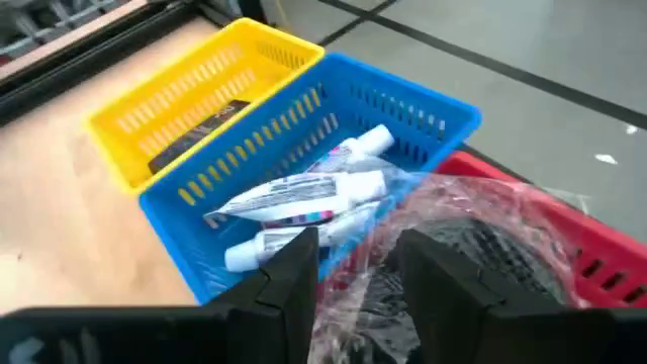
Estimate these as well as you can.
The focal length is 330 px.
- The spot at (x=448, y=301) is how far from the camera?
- That's 72 mm.
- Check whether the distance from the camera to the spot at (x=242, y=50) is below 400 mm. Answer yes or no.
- yes
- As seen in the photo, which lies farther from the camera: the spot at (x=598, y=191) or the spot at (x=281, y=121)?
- That's the spot at (x=598, y=191).
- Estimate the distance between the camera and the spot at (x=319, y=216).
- 164 mm from the camera.
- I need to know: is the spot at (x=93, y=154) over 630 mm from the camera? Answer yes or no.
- no
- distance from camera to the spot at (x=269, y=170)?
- The camera is 216 mm from the spot at (x=269, y=170).
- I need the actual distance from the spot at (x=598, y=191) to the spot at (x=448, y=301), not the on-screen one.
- Best guess: 1182 mm.
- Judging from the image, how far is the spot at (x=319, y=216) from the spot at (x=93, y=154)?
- They're about 242 mm apart.
